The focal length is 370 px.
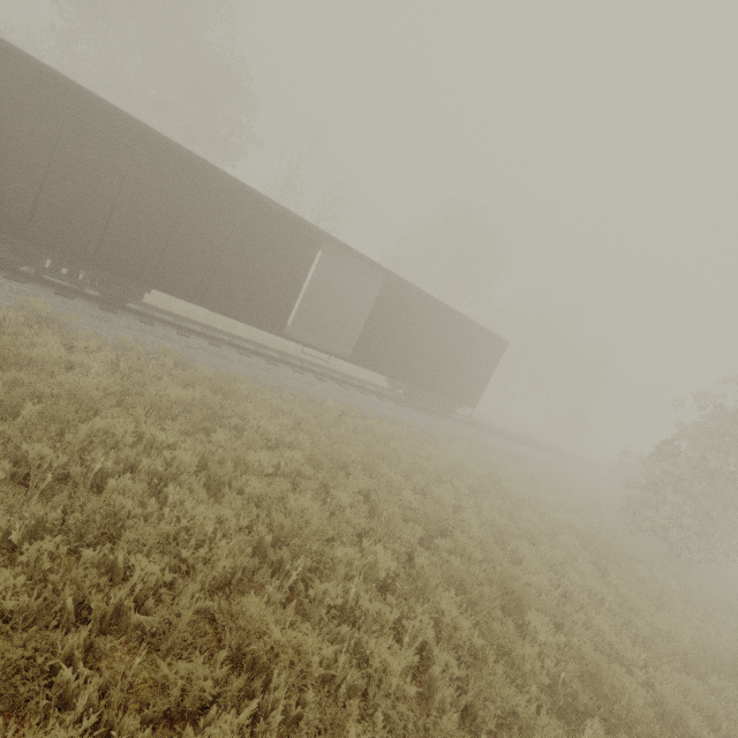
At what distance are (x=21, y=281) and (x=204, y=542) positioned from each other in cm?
919

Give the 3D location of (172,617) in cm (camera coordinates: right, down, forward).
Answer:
(-178, 224, 333)

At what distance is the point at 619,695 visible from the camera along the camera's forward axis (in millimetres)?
4996

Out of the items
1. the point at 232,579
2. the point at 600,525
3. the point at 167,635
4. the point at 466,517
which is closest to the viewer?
the point at 167,635

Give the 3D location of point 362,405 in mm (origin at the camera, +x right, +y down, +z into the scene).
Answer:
(-244, 1398, 14203)

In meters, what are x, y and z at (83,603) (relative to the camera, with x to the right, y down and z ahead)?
(-2.55, 2.10, 3.30)

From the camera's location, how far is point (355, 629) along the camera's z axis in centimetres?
431

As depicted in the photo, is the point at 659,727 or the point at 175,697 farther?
the point at 659,727

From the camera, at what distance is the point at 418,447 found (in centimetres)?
1230

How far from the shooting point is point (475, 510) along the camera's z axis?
923cm

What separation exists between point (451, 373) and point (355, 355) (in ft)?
16.7

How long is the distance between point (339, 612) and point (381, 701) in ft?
3.57

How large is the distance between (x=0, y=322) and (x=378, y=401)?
11530 mm

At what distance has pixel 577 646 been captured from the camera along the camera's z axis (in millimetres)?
5863

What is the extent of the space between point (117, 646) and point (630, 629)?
882 centimetres

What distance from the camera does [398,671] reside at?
3479 mm

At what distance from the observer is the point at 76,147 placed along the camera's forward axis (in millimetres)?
8469

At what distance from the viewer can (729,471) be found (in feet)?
45.5

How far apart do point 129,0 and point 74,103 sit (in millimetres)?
17952

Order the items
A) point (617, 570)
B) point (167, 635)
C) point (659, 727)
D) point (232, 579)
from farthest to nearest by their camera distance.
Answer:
point (617, 570) > point (659, 727) > point (232, 579) > point (167, 635)

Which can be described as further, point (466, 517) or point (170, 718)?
point (466, 517)

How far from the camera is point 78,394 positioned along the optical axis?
19.6 feet

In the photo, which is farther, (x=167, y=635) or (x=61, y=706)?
(x=167, y=635)
